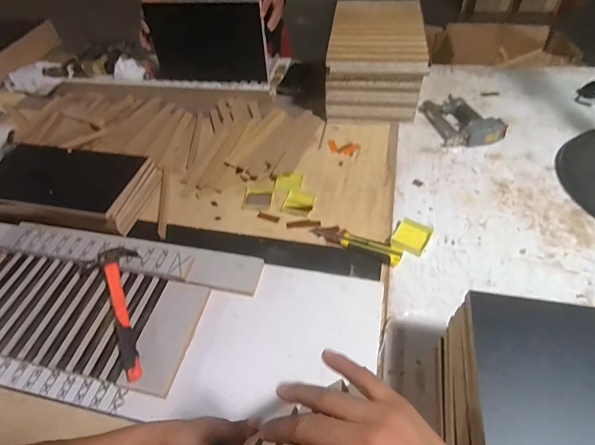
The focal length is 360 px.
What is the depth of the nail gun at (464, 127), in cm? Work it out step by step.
Opposite edges: (423, 102), (497, 142)
True size ≈ 21.6 cm
Size in the image = √((497 - 423)² + (142 - 102)²) = 84 px
Depth = focal length × true size / size in the image = 360 × 21.6 / 84 = 92.6 cm
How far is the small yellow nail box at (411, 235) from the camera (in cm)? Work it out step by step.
Opposite edges: (394, 230), (427, 243)
True size ≈ 7.2 cm
Size in the image = √((427 - 394)² + (243 - 230)²) = 35 px
Depth = focal length × true size / size in the image = 360 × 7.2 / 35 = 74.1 cm
